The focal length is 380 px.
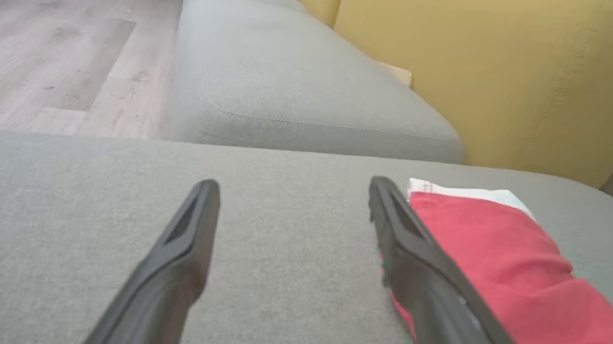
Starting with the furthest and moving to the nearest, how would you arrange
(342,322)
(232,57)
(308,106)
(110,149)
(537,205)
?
1. (232,57)
2. (308,106)
3. (537,205)
4. (110,149)
5. (342,322)

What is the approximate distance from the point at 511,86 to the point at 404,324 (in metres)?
0.65

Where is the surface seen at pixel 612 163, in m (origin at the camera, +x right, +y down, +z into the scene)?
(0.647, -0.018, 0.808)

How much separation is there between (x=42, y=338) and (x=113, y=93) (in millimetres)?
1273

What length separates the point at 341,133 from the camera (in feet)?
2.18

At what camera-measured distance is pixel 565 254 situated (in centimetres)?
39.2

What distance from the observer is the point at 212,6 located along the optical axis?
1190mm

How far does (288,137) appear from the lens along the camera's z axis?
63.1 centimetres

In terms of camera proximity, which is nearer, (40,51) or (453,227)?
(453,227)

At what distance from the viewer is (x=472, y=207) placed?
0.30 meters

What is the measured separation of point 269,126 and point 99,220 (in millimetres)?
377

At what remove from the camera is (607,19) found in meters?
0.63

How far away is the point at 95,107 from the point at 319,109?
33.91 inches

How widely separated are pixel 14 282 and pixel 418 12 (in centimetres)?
110.6

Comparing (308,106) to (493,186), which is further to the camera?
(308,106)

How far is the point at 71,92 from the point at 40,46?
463 millimetres

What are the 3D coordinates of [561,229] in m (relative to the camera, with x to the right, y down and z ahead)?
(0.289, 0.065, 0.438)

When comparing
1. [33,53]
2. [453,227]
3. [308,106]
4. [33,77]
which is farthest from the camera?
[33,53]

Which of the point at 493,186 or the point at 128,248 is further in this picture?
the point at 493,186

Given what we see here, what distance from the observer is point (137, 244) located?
259mm

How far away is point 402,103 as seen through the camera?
2.613ft

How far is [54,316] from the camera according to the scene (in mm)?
202

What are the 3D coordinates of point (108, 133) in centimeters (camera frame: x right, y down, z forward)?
(-56.8, -10.9, 106.3)
